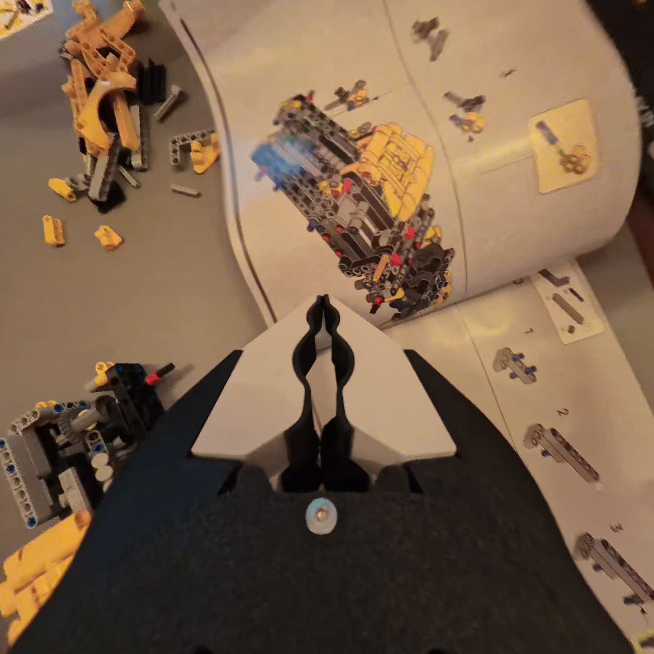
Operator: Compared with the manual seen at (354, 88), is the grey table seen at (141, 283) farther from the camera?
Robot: yes
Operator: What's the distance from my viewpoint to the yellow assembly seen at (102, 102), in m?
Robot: about 0.221 meters
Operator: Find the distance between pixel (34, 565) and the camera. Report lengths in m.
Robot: about 0.126 meters
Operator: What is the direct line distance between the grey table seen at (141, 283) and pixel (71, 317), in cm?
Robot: about 6.3 centimeters
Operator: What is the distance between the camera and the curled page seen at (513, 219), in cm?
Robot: about 14.0 centimeters
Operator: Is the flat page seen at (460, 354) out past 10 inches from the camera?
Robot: no
